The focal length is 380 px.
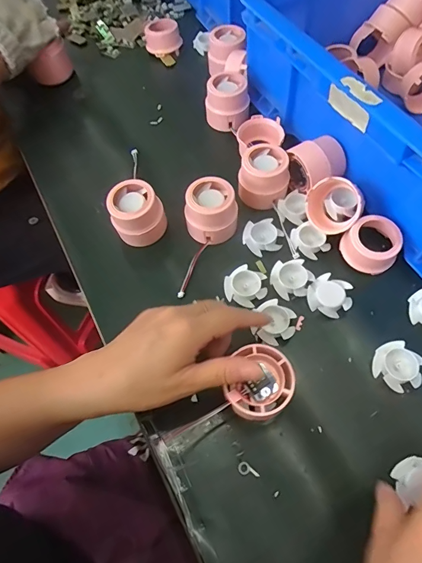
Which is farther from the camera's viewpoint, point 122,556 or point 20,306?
point 20,306

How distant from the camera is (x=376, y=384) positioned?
323 millimetres

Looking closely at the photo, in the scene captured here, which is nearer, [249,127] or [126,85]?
[249,127]

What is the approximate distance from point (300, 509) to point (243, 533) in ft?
0.148

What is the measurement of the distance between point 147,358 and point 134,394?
26 mm

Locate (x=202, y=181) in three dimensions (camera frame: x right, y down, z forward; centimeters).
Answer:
(-0.9, -10.0, 38.1)

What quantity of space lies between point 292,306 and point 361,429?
4.68 inches

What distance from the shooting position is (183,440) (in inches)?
12.20

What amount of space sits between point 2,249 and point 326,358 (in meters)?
0.528

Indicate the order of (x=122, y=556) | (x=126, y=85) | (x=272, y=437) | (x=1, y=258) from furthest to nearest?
(x=1, y=258)
(x=126, y=85)
(x=122, y=556)
(x=272, y=437)

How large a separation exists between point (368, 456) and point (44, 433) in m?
0.253

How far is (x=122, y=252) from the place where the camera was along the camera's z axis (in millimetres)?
480

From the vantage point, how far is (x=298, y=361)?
1.105 feet

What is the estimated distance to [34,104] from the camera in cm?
54.0

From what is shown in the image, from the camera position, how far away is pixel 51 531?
0.338 meters

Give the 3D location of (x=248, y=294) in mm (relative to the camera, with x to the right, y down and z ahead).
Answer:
(36, 13, 363)

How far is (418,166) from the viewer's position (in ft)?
0.997

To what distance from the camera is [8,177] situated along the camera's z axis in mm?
618

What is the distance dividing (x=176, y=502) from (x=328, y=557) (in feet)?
0.377

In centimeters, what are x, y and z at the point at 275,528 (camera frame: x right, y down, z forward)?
(4.7, 18.2, 27.9)

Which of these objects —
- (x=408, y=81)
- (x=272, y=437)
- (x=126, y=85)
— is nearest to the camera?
(x=272, y=437)

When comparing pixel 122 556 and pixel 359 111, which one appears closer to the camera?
pixel 359 111

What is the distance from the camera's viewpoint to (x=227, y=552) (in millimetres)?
273
